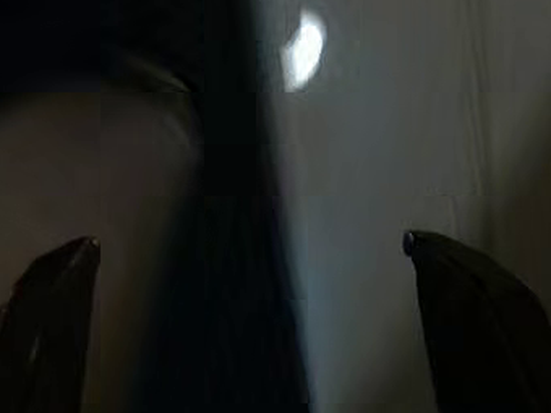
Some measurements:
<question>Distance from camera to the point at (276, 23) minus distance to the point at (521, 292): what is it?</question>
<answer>46.7 centimeters</answer>
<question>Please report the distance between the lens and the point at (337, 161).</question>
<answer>58.7 centimeters</answer>
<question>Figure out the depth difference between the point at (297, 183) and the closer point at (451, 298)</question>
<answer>48.5 centimeters</answer>
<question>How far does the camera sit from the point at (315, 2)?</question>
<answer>55.9 centimeters</answer>
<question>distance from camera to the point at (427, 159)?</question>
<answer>59.6 centimeters</answer>
